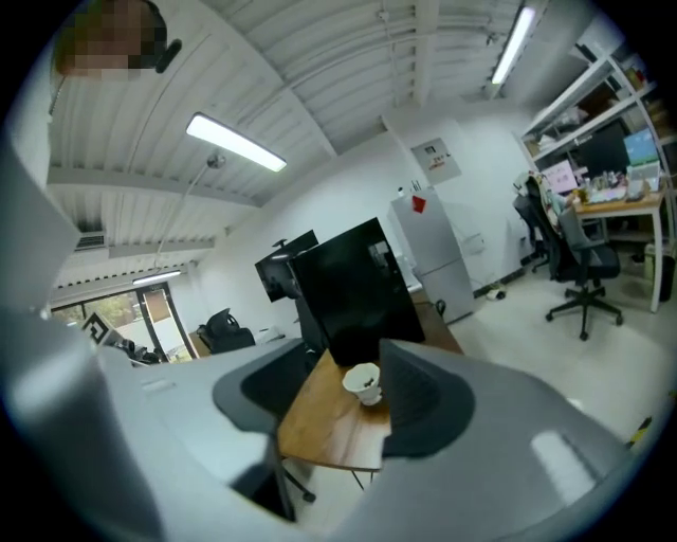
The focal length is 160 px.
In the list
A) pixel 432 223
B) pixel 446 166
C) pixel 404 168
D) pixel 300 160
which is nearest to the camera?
pixel 432 223

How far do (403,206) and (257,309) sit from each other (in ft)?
10.435

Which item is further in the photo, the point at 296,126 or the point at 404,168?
the point at 404,168

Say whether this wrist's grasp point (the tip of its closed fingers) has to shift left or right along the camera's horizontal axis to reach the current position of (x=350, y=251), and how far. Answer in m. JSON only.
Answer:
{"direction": "right", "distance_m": 0.042}

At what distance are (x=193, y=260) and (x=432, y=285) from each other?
5509 millimetres

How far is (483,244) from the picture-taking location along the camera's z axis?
160.8 centimetres

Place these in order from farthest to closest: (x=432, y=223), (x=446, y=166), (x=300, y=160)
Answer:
(x=300, y=160), (x=446, y=166), (x=432, y=223)

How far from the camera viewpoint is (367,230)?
20.04 inches

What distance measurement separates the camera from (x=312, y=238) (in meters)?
2.131

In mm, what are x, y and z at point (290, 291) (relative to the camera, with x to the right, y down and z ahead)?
(-434, 224, 1338)

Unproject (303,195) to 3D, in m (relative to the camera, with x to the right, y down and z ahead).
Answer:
(-0.613, -1.160, 2.459)

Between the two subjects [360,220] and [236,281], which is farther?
[236,281]

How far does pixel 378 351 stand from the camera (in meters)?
0.549

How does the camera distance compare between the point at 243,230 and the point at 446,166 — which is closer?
the point at 446,166

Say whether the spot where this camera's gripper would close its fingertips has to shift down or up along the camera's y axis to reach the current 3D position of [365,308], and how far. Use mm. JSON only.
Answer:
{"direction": "down", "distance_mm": 96}

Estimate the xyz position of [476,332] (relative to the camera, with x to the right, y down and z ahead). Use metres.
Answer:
(1.319, 0.650, 1.199)

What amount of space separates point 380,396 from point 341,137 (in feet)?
9.327

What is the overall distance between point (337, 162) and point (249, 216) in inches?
79.33

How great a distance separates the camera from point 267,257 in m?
2.455

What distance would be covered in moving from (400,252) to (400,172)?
1125 mm

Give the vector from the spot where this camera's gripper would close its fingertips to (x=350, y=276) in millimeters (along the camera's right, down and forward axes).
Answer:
(42, -16, 435)

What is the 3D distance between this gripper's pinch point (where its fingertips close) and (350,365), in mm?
601

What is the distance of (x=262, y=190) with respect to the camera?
103.12 inches

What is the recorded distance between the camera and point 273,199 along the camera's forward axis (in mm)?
2666

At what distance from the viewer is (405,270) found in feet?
3.879

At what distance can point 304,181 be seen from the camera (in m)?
2.439

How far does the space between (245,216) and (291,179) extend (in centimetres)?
125.8
